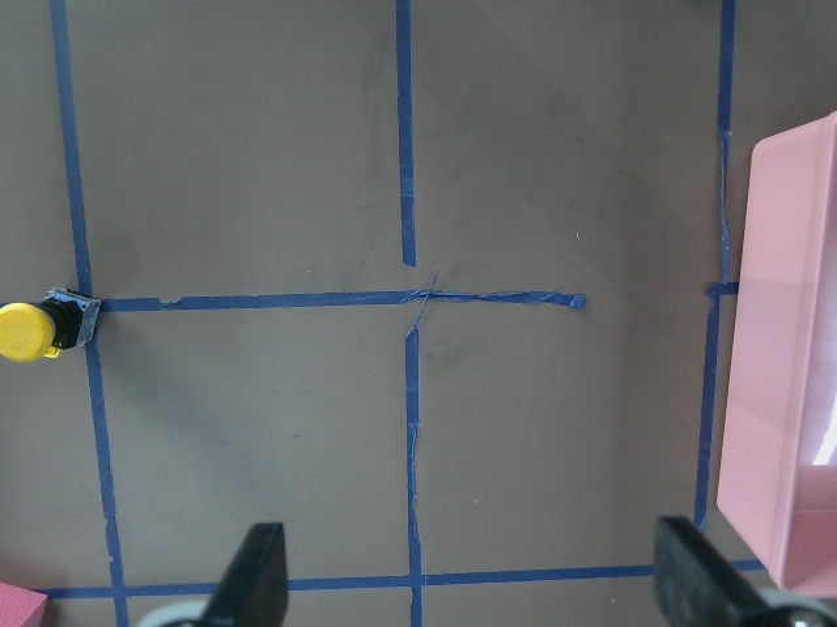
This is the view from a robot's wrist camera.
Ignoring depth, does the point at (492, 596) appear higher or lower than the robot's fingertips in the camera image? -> Lower.
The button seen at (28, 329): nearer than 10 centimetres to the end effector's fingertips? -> Nope.
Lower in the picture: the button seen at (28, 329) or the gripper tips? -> The gripper tips.
